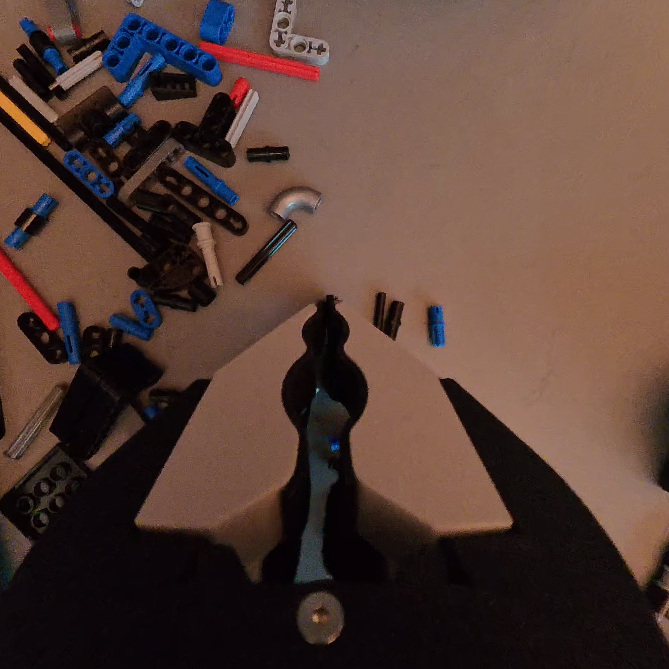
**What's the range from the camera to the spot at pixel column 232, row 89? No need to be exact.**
16cm.

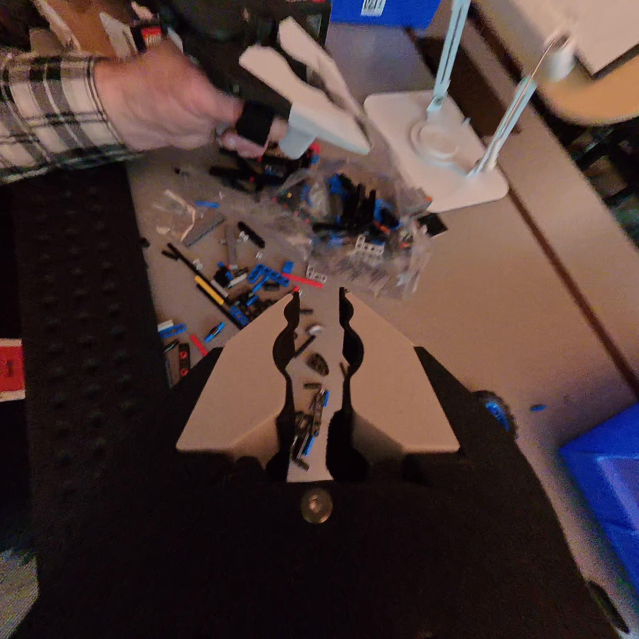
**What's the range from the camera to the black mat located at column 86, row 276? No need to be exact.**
24cm.

